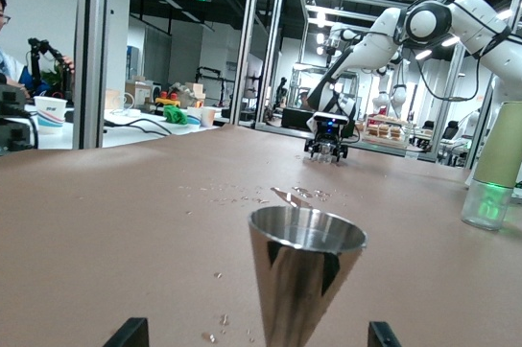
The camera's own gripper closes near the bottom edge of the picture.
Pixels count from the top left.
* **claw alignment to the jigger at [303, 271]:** 0.7 inches right / 1.5 inches up
